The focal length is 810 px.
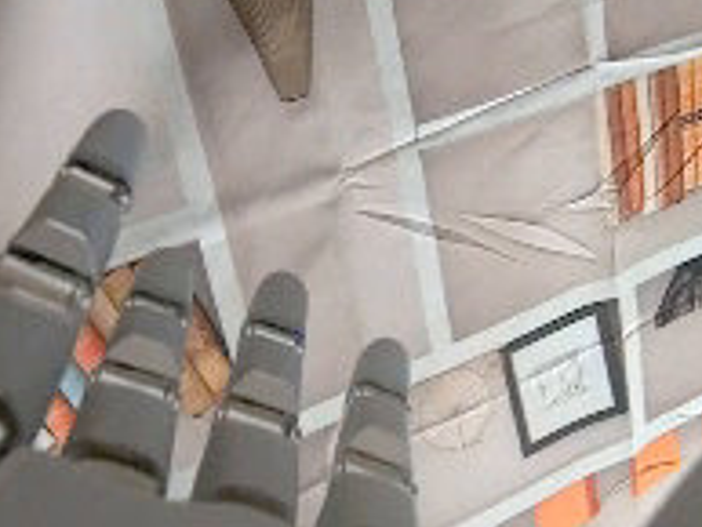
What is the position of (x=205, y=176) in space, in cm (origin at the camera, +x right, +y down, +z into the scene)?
(-9.5, -5.2, 53.3)

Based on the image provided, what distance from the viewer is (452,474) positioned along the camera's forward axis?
0.645m

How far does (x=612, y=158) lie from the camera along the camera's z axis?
0.657 metres

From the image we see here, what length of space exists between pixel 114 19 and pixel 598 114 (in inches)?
14.57

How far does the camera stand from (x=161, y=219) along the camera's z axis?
526 millimetres

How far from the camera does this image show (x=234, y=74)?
1.744ft

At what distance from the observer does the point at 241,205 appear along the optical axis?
1.787ft

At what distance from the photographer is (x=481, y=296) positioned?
0.630m

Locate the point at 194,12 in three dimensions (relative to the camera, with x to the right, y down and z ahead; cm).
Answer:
(-9.8, -14.5, 51.8)

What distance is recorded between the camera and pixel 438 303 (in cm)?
61.5

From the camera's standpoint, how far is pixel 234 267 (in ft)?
1.800

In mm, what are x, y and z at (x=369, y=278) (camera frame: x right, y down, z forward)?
(13, 11, 589)

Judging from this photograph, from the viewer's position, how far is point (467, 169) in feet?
1.994

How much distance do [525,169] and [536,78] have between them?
6.3 cm
